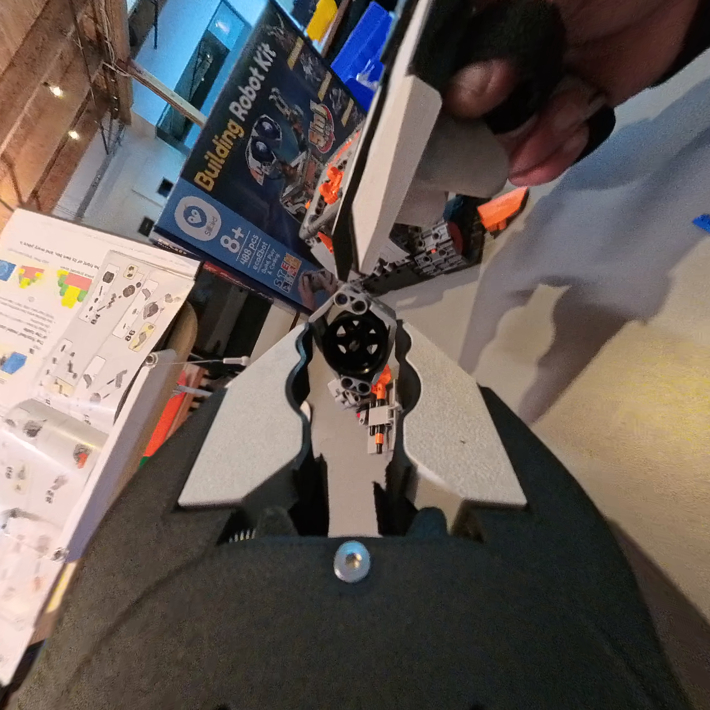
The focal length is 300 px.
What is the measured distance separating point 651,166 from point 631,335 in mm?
109

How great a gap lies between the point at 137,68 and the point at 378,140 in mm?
7579

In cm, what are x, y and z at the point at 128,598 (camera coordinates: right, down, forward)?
(-3.7, 3.9, 4.8)

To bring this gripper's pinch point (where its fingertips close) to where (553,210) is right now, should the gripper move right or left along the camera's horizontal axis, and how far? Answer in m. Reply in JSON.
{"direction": "right", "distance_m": 0.144}

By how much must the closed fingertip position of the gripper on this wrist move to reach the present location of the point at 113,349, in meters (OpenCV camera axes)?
(-0.254, 0.010, 0.161)

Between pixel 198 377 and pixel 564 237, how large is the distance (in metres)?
1.725

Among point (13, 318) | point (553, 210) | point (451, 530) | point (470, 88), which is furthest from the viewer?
point (13, 318)

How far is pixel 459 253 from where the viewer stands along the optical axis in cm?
25.0

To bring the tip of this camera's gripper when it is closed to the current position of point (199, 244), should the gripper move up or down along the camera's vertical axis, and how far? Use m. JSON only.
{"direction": "up", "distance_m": 0.106}

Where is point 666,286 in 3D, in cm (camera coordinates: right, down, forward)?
(15.9, -3.5, 15.2)

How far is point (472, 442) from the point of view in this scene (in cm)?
7.5

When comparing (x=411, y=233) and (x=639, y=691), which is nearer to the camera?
(x=639, y=691)

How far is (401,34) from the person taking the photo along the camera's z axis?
13.5 cm

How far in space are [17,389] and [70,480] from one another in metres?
0.137

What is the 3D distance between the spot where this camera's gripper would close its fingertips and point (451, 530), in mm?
104

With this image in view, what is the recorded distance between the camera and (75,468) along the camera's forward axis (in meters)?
0.290

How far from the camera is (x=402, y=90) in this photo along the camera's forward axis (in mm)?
100

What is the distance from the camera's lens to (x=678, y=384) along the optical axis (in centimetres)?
13.6

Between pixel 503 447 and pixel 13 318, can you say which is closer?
pixel 503 447

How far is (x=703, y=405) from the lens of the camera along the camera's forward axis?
12.8 centimetres

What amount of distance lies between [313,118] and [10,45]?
636.6 centimetres

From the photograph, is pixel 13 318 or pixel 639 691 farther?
pixel 13 318

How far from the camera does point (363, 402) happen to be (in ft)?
0.940

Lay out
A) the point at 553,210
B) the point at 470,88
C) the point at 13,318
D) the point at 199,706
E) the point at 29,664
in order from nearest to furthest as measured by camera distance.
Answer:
1. the point at 199,706
2. the point at 470,88
3. the point at 553,210
4. the point at 13,318
5. the point at 29,664

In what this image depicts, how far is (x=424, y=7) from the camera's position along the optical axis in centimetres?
10.1

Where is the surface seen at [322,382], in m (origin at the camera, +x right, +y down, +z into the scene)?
(-0.041, 0.035, 0.377)
